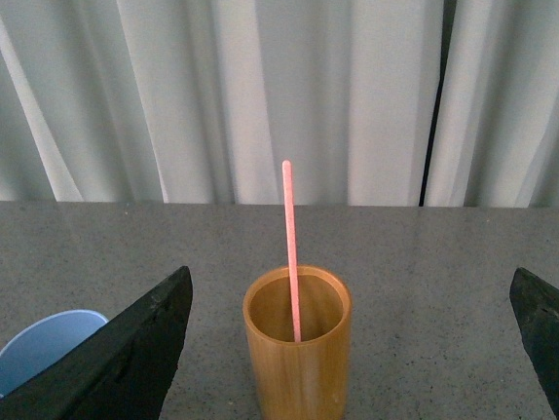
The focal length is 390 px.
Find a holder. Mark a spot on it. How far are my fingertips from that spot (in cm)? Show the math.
Where the fingertips would meet: at (342, 278), depth ≈ 10.0 cm
Holder: at (297, 357), depth ≈ 25.9 cm
Ahead = object depth - fingertip depth = 25.9 - 10.0 = 15.9 cm
Right of the fingertips ≈ -1.8 cm
Down from the fingertips ≈ 8.9 cm
Distance = √(ahead² + right² + down²) = √(15.9² + (-1.8)² + 8.9²) = 18.3 cm
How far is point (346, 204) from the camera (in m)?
0.685
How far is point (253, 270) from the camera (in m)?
0.507
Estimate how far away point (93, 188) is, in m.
0.650
